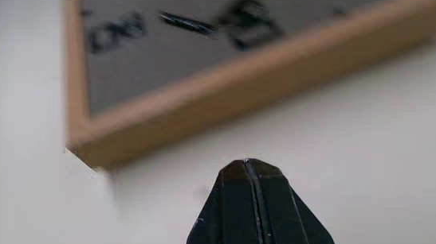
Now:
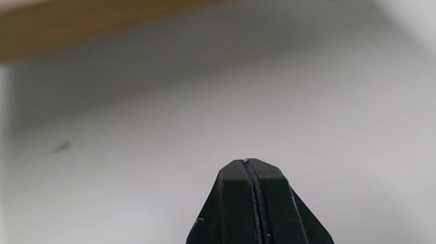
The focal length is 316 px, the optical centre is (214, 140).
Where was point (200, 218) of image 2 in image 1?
on the gripper
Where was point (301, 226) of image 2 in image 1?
on the gripper
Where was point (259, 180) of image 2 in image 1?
on the gripper
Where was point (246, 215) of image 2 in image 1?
on the gripper
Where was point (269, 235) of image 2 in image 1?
on the gripper
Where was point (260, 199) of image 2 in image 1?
on the gripper
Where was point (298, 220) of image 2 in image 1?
on the gripper
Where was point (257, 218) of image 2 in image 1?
on the gripper
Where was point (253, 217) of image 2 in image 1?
on the gripper
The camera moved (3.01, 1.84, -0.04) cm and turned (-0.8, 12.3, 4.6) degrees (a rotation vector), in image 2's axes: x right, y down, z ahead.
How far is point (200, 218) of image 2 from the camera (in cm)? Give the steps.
Same point in image 1: it moves with the camera, so can't triangulate
Estimated depth ≈ 7.1 cm
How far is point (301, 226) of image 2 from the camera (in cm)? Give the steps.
Same point in image 1: it moves with the camera, so can't triangulate
Estimated depth ≈ 6.4 cm
